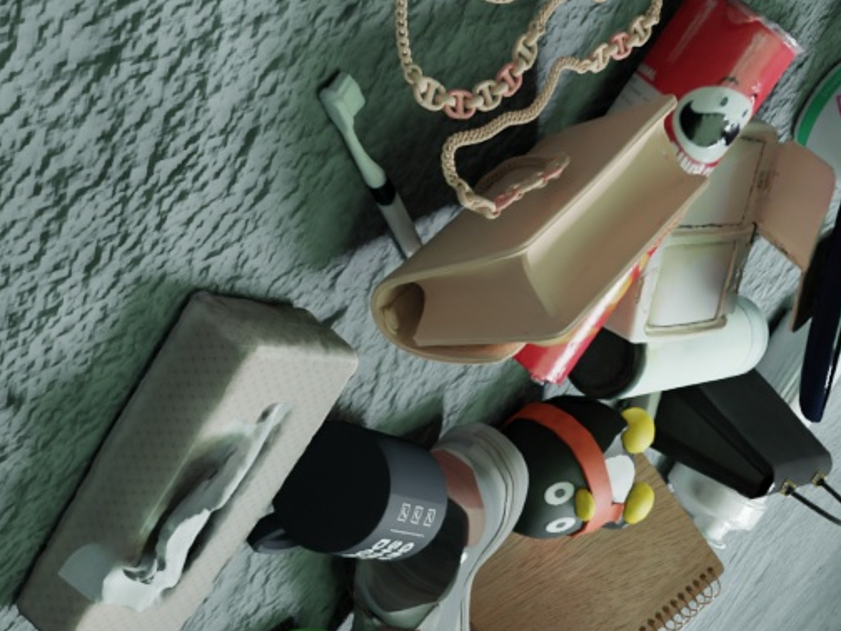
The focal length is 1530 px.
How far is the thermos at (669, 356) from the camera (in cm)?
110.3
